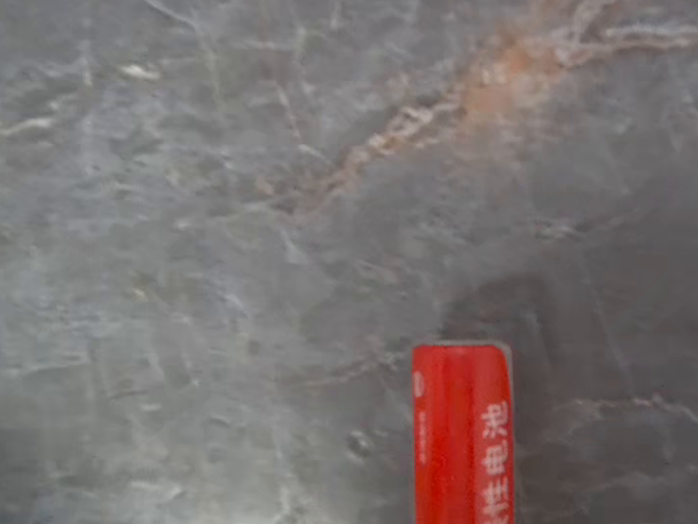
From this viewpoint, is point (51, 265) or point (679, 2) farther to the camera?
point (51, 265)

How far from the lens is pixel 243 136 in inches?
4.06

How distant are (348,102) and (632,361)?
54 mm

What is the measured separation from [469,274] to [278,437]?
37mm

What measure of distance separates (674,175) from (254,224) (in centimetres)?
6.1

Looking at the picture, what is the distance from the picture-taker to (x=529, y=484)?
0.092 meters

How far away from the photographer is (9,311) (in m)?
0.114

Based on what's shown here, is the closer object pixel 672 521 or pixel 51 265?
pixel 672 521

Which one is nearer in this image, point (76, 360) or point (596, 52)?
point (596, 52)

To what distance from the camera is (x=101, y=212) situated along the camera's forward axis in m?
0.109

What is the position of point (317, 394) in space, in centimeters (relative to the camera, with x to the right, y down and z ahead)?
(-0.4, 1.9, 10.1)

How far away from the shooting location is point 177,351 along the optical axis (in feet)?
0.350

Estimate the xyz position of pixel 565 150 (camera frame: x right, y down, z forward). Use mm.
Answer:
(31, -15, 91)

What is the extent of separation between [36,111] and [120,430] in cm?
4.7

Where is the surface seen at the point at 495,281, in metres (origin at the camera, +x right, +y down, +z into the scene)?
(0.022, 0.003, 0.093)

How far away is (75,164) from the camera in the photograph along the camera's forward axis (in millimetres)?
110

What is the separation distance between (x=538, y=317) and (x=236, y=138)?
0.166 ft

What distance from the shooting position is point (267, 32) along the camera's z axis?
102 mm

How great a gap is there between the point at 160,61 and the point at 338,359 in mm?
49

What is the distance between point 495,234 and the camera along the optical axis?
93 mm

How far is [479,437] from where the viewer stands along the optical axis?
82mm
